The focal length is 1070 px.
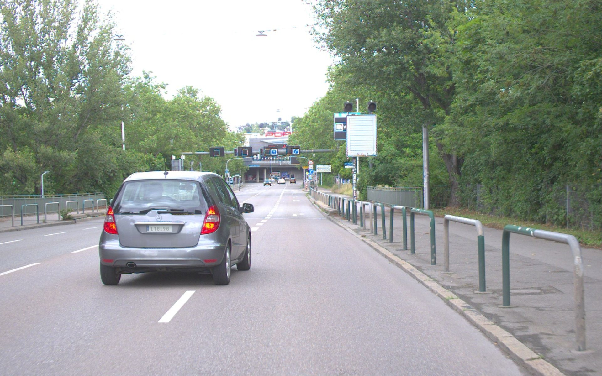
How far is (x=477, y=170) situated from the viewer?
47387 mm

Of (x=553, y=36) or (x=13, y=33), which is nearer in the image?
(x=553, y=36)

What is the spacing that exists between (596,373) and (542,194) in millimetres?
24659

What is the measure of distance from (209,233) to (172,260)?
1.86 ft

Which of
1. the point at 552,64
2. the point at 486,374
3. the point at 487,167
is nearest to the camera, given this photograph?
the point at 486,374

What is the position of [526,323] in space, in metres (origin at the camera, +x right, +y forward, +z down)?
(2.22, 10.50, 1.35)

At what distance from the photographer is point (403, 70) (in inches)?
1734

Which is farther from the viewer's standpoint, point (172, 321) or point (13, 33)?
point (13, 33)

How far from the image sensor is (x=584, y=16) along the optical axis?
2638 centimetres

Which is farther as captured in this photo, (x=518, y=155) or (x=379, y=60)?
(x=379, y=60)

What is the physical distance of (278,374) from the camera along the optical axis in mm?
8215

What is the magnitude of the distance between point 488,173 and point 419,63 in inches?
273

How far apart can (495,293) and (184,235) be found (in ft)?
12.8

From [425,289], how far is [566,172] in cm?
1699

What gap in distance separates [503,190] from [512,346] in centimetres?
3080

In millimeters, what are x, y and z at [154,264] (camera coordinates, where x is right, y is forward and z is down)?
(-1808, 13432, 999)

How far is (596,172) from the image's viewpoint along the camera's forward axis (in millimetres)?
26509

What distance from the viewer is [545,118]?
1136 inches

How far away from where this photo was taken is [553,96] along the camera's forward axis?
2752cm

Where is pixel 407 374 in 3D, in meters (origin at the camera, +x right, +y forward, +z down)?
(0.83, 8.21, 1.45)

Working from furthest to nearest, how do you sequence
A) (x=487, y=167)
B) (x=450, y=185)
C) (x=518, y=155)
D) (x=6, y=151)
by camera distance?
(x=6, y=151)
(x=450, y=185)
(x=487, y=167)
(x=518, y=155)

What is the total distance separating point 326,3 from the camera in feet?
177

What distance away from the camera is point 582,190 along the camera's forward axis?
93.3 ft
